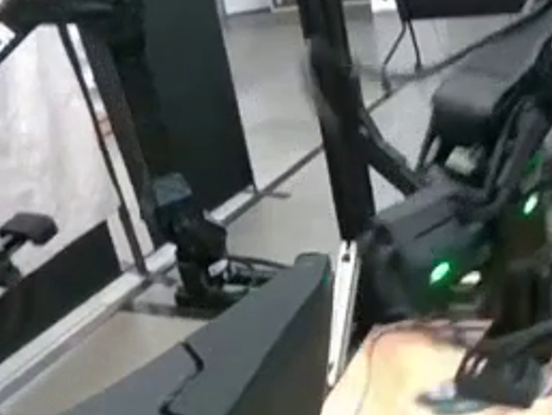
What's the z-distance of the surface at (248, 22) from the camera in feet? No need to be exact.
17 feet

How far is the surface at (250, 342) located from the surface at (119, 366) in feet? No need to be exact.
8 feet

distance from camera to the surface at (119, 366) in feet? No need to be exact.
8 feet

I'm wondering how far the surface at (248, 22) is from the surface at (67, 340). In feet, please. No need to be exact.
10 feet

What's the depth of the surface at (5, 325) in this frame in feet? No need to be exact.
8 feet

